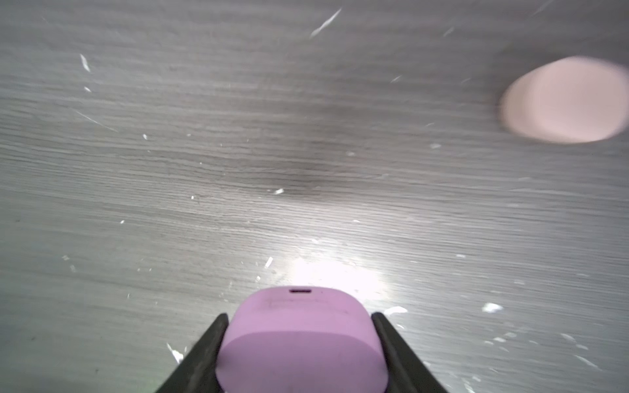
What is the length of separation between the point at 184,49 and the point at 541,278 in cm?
32.0

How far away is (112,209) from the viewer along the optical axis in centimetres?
19.1

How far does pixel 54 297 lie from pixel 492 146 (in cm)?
39.9

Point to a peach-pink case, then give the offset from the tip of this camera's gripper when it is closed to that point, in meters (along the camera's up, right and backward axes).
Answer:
[564,101], offset (0.105, 0.157, -0.037)

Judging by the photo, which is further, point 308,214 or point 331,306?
point 308,214

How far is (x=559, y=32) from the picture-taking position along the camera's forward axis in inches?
5.77

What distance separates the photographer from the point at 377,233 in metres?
0.177

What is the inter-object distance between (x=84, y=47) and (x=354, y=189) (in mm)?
234

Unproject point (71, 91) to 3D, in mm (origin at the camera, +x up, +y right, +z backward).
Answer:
(81, -185, -178)

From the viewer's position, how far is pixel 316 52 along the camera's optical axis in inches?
6.27

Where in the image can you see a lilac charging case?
(298, 340)

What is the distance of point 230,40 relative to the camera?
0.162 meters

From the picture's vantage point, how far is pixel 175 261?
195 mm

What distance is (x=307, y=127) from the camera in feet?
0.551

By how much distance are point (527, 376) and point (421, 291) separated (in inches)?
4.56

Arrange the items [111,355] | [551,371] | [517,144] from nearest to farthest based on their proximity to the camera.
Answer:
[517,144] → [551,371] → [111,355]

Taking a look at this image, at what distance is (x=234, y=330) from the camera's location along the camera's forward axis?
0.074 metres

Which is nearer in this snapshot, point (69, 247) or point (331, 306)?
point (331, 306)

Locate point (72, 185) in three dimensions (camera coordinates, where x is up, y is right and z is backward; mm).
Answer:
(11, -198, -190)
